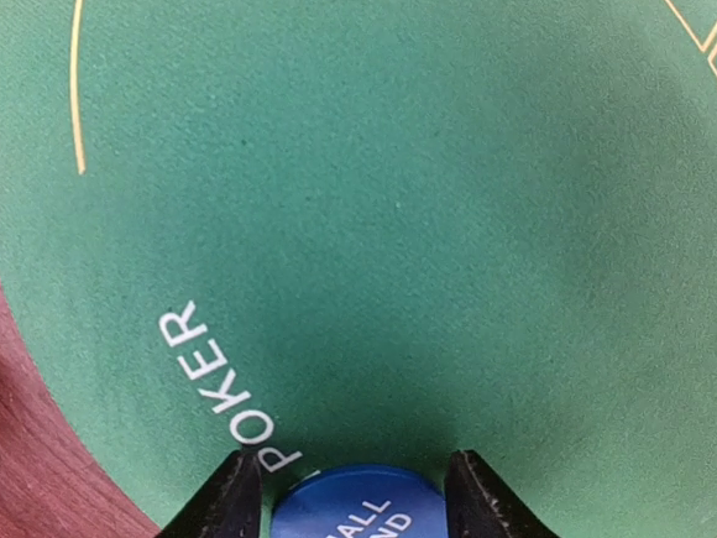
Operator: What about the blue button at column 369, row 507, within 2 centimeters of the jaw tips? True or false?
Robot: true
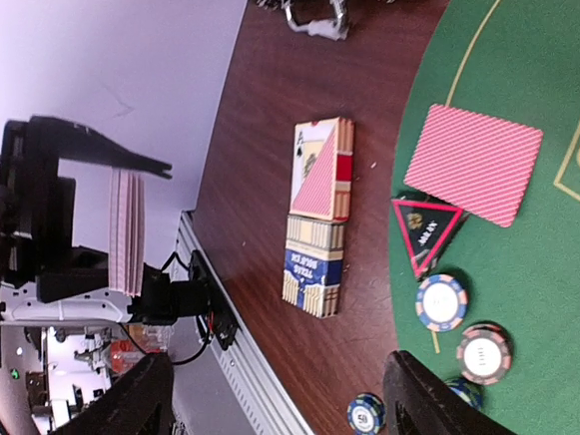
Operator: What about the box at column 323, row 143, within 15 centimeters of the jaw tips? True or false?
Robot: false
